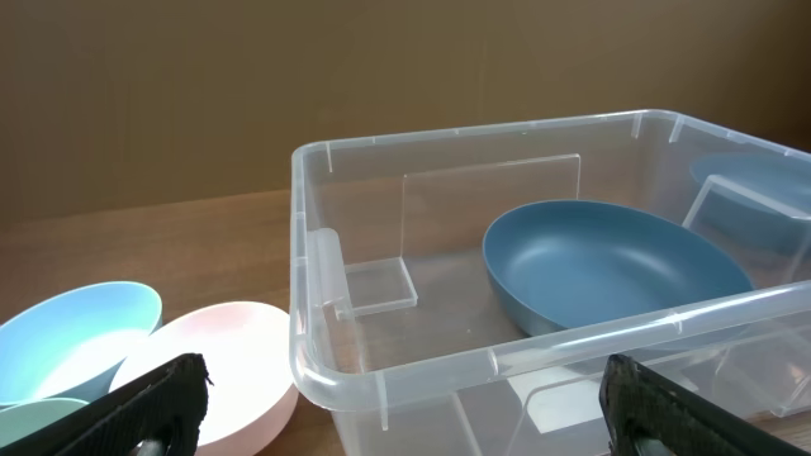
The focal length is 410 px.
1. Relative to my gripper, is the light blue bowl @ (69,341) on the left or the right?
left
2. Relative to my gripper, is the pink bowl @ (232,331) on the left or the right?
left
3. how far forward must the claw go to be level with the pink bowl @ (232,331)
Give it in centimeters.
17.4cm
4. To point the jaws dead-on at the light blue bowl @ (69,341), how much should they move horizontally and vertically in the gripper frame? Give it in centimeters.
27.5cm to the left; 15.6cm down
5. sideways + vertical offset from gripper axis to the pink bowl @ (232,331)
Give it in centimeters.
13.2cm to the left; 13.4cm down
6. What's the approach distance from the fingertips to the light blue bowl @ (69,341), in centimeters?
18.6cm
